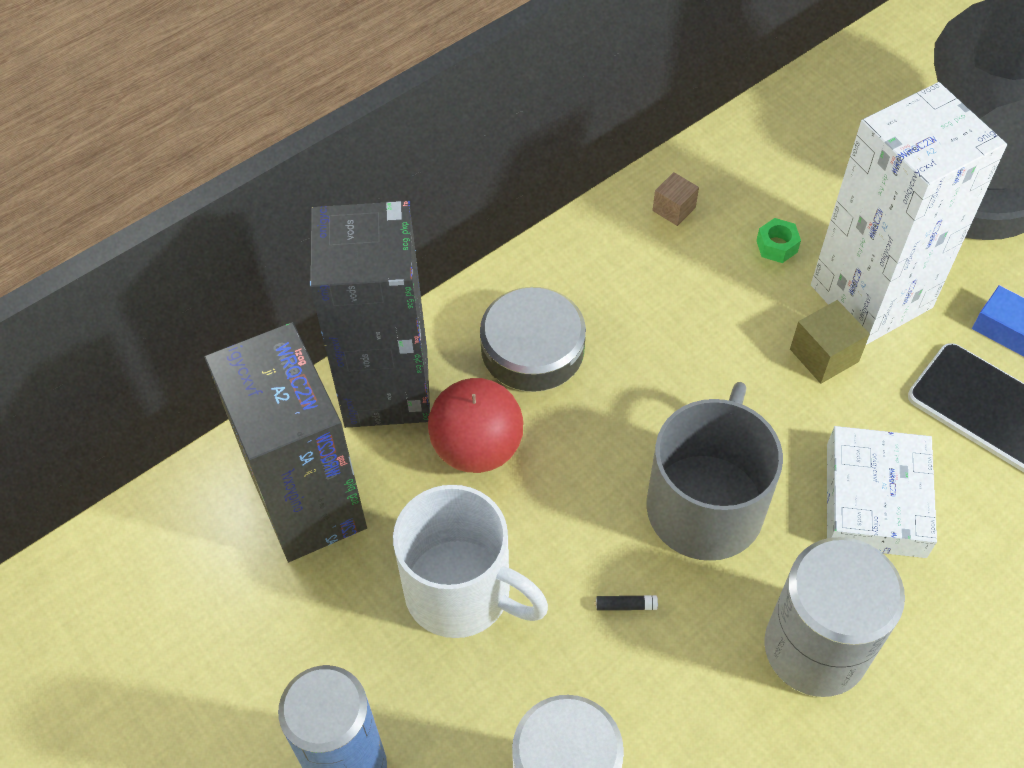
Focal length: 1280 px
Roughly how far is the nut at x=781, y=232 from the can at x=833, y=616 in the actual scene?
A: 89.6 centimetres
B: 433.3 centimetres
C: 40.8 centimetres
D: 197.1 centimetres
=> C
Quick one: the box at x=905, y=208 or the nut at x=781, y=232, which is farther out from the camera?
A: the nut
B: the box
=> A
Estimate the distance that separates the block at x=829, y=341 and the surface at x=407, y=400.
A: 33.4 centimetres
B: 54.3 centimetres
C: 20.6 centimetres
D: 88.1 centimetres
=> A
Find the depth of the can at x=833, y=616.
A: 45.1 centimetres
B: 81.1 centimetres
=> B
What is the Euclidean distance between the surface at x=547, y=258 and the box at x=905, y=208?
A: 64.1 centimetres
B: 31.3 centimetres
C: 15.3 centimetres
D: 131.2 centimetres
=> B
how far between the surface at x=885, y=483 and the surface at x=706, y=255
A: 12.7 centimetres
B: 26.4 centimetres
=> B
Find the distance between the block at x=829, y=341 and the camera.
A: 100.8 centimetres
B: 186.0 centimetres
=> A
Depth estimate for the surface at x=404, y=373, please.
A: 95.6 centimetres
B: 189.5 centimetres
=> A
